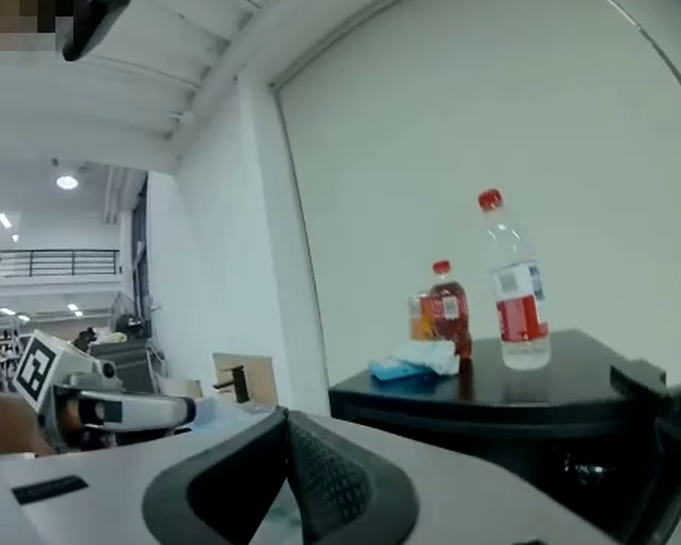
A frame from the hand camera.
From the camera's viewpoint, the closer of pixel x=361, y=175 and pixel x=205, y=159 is pixel x=361, y=175.
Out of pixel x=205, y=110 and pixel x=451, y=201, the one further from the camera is pixel x=205, y=110.
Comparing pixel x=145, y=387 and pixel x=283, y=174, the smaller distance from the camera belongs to pixel x=283, y=174.
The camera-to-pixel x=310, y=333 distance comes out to 907 millimetres.
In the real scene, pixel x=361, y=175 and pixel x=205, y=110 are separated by 1270 millimetres, point to point.
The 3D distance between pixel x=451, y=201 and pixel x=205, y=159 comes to 1385 millimetres.
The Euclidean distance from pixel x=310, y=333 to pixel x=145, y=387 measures 1537 millimetres.
